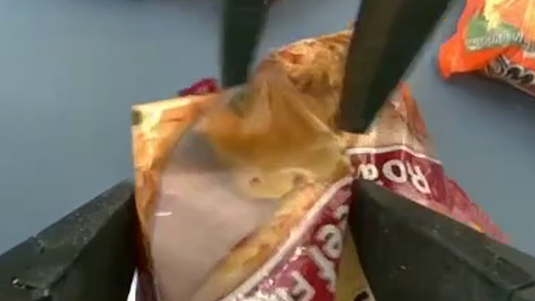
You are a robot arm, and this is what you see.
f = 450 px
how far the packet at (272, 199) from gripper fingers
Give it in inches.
It measures 0.8 in.
